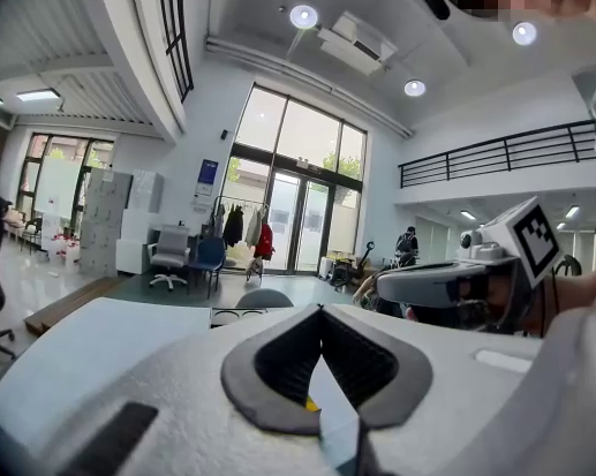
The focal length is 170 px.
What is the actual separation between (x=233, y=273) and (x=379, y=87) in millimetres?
6208

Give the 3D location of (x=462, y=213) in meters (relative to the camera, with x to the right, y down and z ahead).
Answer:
(4.740, -0.599, 3.713)

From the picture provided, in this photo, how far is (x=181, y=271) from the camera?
2680 millimetres

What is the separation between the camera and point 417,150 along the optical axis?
3871 millimetres

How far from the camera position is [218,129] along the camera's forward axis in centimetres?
291.3

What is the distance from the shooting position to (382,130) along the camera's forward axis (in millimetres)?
4190

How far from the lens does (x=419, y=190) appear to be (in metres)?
3.832

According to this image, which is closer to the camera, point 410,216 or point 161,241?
point 161,241

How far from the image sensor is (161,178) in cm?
256.1

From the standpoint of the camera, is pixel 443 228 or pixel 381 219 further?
pixel 443 228

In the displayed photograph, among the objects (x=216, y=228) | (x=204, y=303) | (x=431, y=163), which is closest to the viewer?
(x=204, y=303)

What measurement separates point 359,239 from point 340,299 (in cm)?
183.0

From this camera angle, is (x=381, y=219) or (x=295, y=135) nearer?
(x=295, y=135)

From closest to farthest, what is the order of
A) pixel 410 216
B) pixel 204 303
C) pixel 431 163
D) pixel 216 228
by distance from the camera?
pixel 204 303, pixel 216 228, pixel 431 163, pixel 410 216

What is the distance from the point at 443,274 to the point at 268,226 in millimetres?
3229

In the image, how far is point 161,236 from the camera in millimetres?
2348

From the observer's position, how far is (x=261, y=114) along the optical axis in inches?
133.06

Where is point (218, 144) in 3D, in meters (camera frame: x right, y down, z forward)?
(-1.565, -1.742, 2.953)

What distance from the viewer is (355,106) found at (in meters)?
3.611

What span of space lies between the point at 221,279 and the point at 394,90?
6473 mm

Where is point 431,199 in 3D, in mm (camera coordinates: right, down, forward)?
(3288, -892, 3488)

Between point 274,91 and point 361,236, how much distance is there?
167.66 inches

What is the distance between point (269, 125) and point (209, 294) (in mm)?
3565
